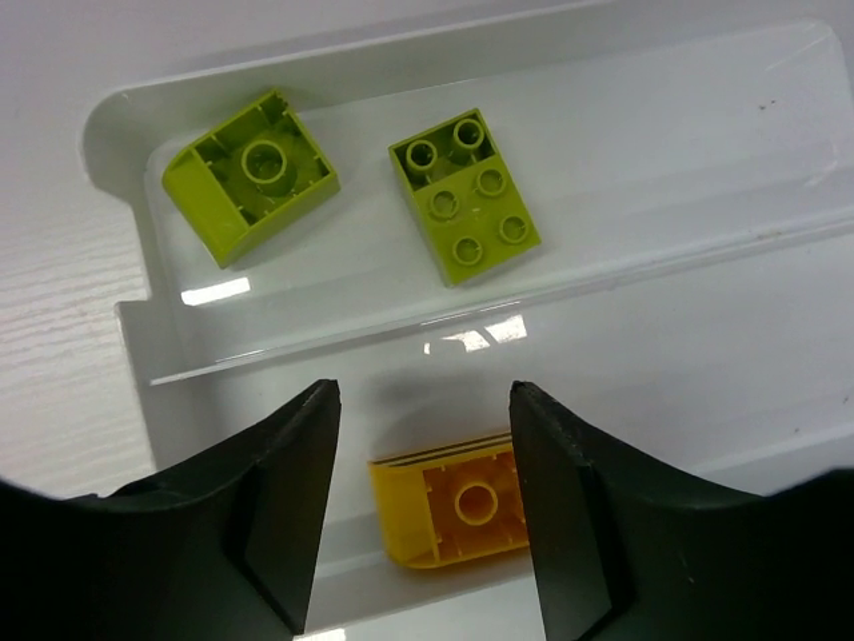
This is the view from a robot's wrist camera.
Q1. Give me the width of the lime green curved brick near 256,172, please.
[A] 0.8 in
[B] 1.8 in
[C] 3.8 in
A1. [B] 1.8 in

Q2. Give the depth of the white tray relative to the camera.
[A] 13.3 in
[B] 4.1 in
[C] 7.4 in
A2. [C] 7.4 in

